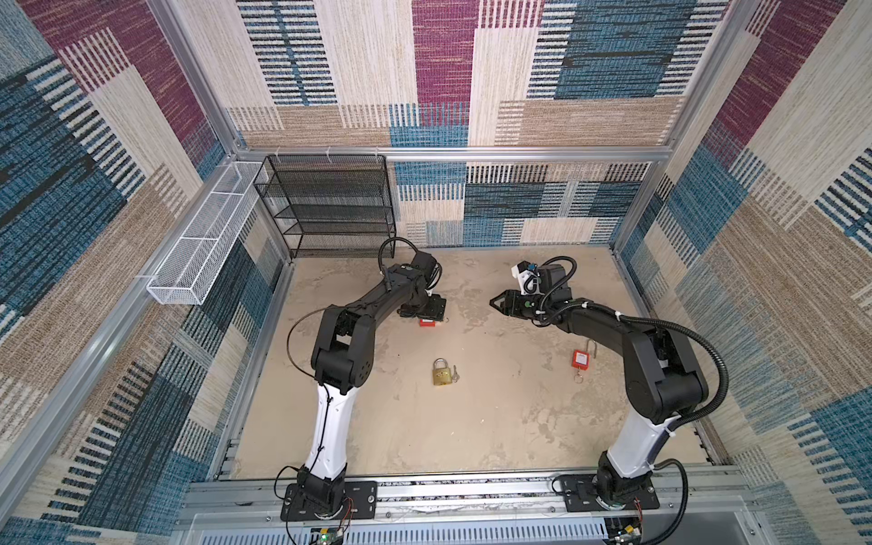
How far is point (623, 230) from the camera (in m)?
1.216
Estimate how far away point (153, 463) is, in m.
0.670
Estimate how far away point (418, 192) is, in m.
1.110
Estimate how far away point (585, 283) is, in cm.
114.6
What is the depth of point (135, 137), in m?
0.651
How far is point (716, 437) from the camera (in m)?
0.842
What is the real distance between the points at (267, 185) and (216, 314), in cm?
36.7
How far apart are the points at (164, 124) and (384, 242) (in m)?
0.528
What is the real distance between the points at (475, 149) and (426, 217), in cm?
28.8
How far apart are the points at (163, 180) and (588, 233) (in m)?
1.241
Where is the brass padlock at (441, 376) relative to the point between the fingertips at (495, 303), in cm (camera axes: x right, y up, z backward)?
-15.1, -19.2, 4.7
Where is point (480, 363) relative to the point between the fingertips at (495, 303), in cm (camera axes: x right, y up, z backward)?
-4.4, -16.4, 1.7
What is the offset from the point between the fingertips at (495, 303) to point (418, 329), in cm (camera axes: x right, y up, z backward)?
-22.1, -8.3, -6.7
